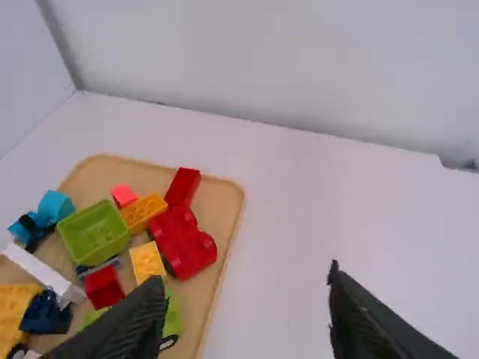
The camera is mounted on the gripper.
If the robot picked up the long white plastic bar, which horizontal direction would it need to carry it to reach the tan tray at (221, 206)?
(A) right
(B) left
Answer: (A) right
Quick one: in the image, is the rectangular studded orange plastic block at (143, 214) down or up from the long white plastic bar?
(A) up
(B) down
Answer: (A) up
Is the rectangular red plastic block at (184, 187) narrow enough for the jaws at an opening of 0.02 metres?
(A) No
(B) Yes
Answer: (A) No
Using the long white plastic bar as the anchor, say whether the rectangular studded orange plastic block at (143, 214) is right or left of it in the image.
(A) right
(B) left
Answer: (A) right
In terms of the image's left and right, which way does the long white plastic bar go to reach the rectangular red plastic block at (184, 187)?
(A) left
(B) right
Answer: (B) right
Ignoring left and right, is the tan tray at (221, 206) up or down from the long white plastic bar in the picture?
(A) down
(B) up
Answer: (B) up
